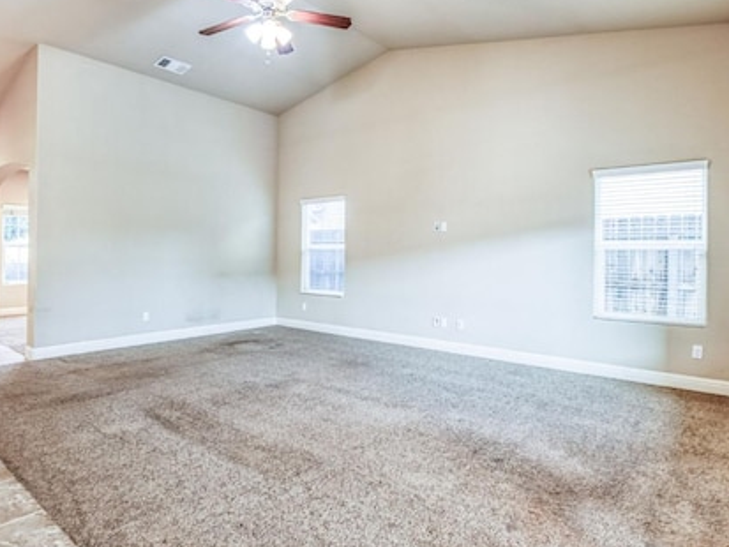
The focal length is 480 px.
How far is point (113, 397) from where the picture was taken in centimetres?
402

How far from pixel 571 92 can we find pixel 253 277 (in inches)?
205

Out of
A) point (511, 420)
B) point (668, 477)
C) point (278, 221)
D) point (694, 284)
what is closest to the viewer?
point (668, 477)

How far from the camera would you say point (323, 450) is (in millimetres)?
3092

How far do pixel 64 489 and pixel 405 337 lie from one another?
4.64 m

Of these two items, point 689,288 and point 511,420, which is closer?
point 511,420

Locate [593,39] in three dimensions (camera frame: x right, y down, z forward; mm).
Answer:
(2392, -2474, 5069)

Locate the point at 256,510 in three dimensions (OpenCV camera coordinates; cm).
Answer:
(-54, 115, 236)

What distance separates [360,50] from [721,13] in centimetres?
389

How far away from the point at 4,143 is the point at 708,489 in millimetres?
7921

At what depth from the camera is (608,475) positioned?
290 cm

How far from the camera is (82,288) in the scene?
557 cm

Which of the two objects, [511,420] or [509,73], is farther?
[509,73]

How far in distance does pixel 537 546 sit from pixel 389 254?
15.7 ft

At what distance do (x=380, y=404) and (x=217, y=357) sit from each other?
2445mm

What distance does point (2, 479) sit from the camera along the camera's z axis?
8.49 ft

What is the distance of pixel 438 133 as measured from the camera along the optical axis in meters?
6.22

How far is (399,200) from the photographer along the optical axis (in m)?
6.62

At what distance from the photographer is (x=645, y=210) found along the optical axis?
194 inches

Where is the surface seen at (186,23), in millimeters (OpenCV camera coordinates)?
(-2041, -2849, 5157)

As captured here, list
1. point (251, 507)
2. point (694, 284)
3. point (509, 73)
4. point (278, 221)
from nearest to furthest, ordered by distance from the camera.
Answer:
1. point (251, 507)
2. point (694, 284)
3. point (509, 73)
4. point (278, 221)

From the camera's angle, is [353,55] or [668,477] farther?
[353,55]

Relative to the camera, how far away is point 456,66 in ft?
19.7
